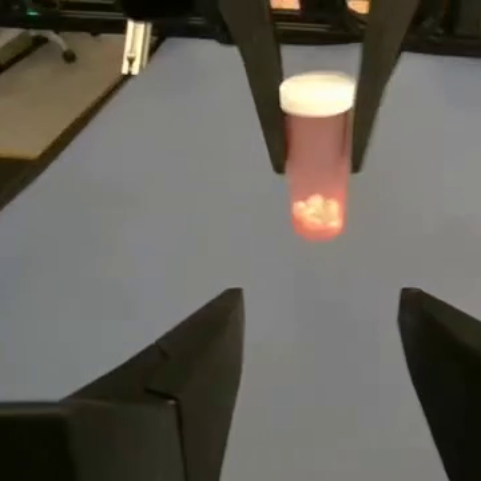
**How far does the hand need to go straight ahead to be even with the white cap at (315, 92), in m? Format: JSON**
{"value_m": 0.058}

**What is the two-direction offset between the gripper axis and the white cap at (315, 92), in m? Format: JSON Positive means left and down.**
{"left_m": 0.003, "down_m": -0.050}

